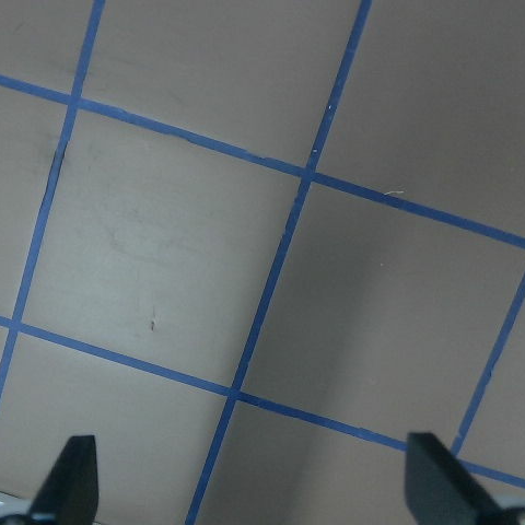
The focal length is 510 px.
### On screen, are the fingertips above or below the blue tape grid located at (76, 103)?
Below.

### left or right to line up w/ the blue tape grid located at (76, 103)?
Left.

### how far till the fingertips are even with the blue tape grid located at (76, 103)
35.7 cm.

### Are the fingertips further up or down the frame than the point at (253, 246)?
Down.

